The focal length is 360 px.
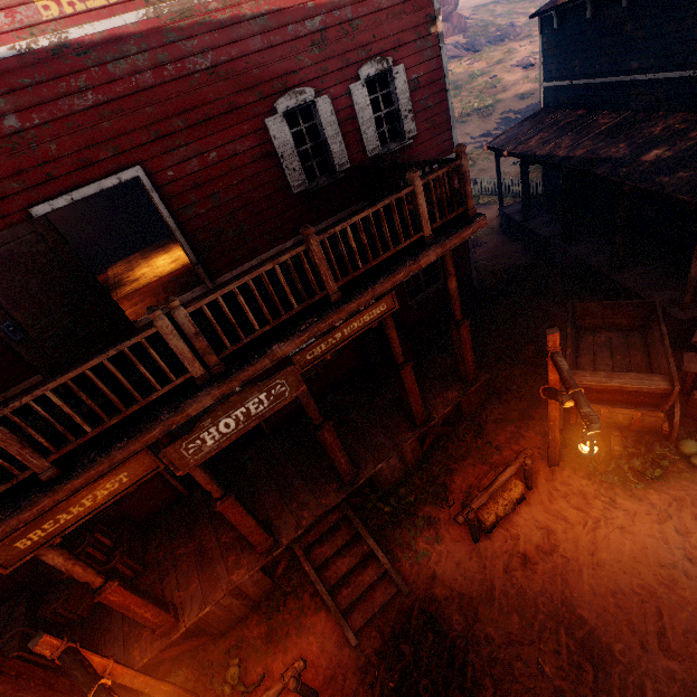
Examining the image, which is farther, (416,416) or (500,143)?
(500,143)

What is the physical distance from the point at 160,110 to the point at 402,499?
8410 mm

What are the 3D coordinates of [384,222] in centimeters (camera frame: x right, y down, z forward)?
(53, -185, 526)

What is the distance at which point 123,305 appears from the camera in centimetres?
831

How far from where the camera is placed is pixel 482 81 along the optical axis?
34544 millimetres

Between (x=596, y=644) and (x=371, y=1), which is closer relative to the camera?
(x=596, y=644)

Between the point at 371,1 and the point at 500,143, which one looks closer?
the point at 371,1

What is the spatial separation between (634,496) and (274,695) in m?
6.72

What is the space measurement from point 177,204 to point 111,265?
8571 mm

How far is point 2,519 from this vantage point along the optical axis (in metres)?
3.80

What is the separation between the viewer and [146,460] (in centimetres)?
449

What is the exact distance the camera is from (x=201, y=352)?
4.47m

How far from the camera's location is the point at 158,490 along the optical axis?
8.20 meters

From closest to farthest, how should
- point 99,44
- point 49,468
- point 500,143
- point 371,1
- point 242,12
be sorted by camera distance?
point 49,468
point 99,44
point 242,12
point 371,1
point 500,143

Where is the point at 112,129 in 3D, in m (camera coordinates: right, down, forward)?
(-3.72, -3.45, 5.68)

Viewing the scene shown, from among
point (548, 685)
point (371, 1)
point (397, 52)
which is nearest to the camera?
point (548, 685)

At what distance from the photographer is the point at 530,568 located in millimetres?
6020

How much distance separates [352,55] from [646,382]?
8.34m

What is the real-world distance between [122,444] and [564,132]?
14.2 metres

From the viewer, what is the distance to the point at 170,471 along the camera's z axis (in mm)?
8263

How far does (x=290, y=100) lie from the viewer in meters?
6.83

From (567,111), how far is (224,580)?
1688 cm

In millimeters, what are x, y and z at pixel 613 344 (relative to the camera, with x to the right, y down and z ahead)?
(5914, -95, 7957)
